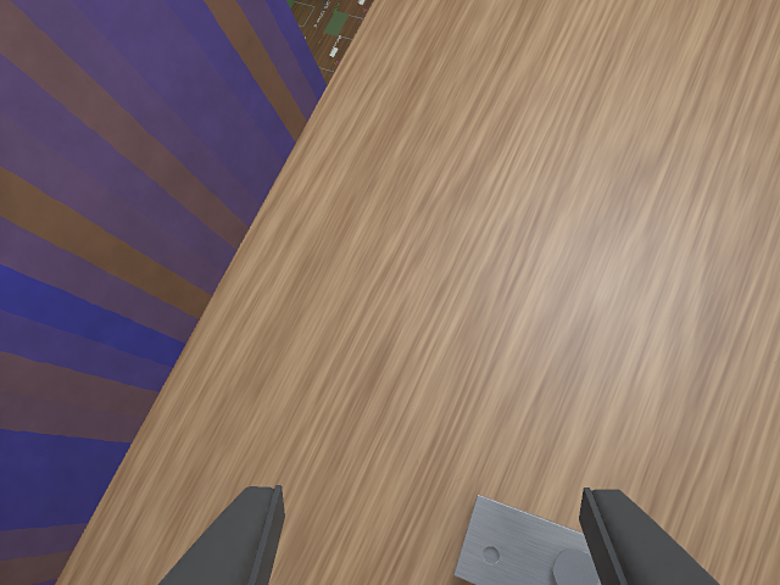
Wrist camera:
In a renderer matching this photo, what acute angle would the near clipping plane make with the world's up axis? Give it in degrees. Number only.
69
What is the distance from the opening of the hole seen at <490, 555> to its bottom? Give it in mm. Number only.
5
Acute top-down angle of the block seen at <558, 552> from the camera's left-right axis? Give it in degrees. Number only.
20
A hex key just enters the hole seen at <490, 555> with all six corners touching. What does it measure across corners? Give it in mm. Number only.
11
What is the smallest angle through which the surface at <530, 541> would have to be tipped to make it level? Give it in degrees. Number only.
0
